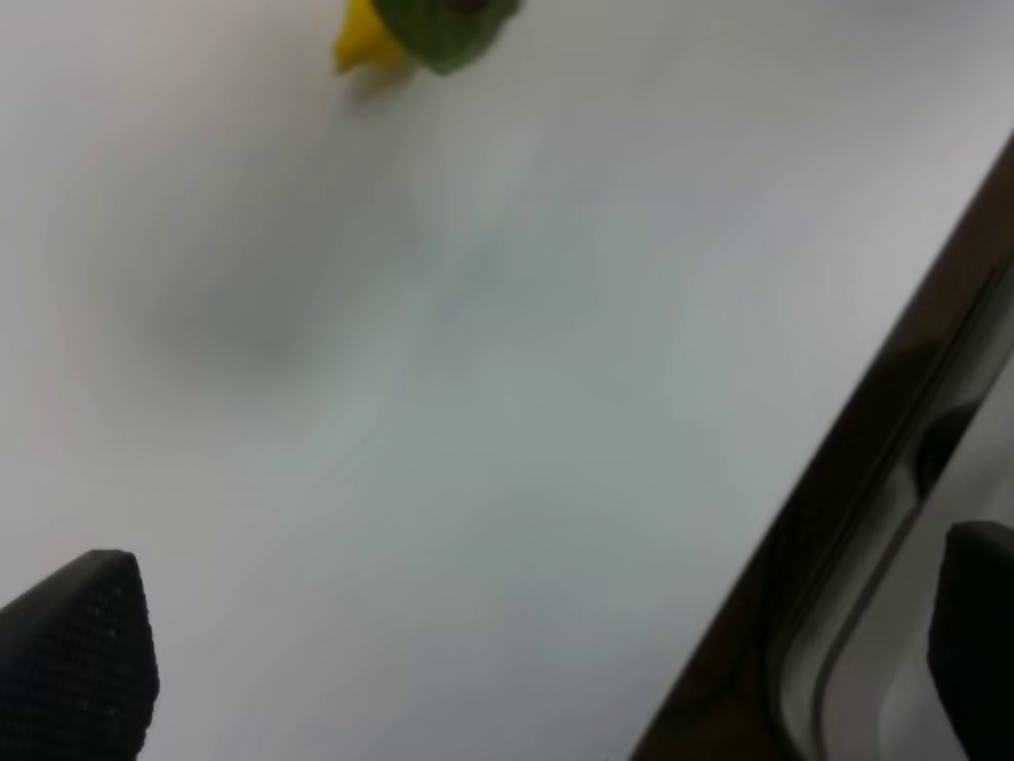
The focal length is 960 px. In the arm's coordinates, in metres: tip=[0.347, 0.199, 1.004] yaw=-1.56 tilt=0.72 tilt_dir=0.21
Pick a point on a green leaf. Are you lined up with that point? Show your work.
Green leaf: at (446, 38)
Going straight down, the gripper lands at: (648, 644)
Error right in the image ≈ -0.032 m
Error up in the image ≈ 0.150 m
Image right, in the arm's axes = (cos(yaw), sin(yaw)) = (cos(-1.56), sin(-1.56)) = (0.011, -1.000)
Image up, in the arm's axes = (-sin(yaw), cos(yaw)) = (1.000, 0.011)
Move = error right × image right + error up × image up = -0.032 × (0.011, -1.000) + 0.150 × (1.000, 0.011) = (0.150, 0.034) m
Target = tip + move = (0.347, 0.199) + (0.150, 0.034) = (0.497, 0.233) m
Length of the move = √(0.150² + 0.034²) = 0.154 m
Lined up (within 0.02 m)? 0.154 ≥ 0.02, so no
